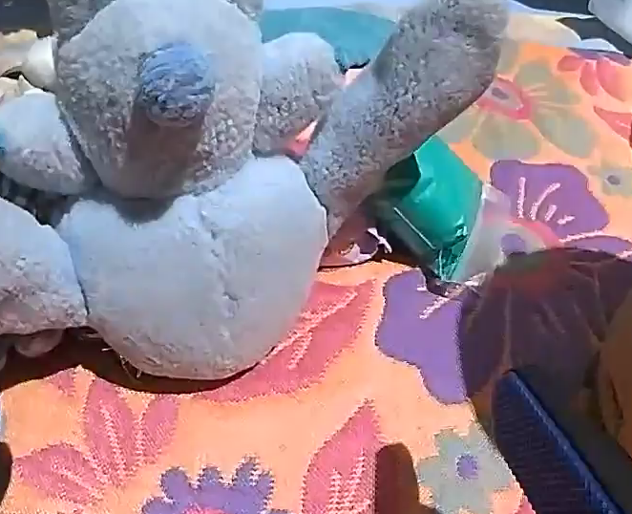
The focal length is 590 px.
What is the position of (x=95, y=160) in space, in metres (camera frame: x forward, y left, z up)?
(0.125, 0.050, 0.021)

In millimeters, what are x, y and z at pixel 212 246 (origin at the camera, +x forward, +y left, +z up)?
(136, 24, 2)

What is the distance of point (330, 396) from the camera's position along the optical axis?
0.169 m

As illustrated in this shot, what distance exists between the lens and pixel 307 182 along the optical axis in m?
0.148

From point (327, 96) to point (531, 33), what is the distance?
266 millimetres

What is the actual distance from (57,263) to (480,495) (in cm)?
12.3

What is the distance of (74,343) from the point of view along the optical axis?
180mm

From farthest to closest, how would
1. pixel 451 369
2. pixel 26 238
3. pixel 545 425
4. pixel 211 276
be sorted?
pixel 451 369 → pixel 211 276 → pixel 26 238 → pixel 545 425

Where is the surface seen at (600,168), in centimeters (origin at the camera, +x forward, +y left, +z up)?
(24.2, -12.9, 3.7)

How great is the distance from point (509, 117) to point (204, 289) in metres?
0.191

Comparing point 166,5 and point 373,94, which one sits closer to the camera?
point 166,5

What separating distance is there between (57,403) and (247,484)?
64 mm

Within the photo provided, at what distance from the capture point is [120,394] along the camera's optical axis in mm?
168

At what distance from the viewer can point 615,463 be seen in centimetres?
8.0

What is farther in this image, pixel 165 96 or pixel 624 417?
pixel 624 417

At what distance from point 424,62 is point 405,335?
0.092 metres

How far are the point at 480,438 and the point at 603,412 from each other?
0.127ft

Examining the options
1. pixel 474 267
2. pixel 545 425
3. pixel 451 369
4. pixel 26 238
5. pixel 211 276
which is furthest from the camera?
pixel 474 267

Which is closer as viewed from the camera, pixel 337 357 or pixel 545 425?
pixel 545 425

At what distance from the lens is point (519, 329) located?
0.601 feet

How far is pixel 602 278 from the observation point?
7.76 inches

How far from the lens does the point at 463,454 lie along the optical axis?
15.4cm

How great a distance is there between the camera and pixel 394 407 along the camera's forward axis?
166 millimetres
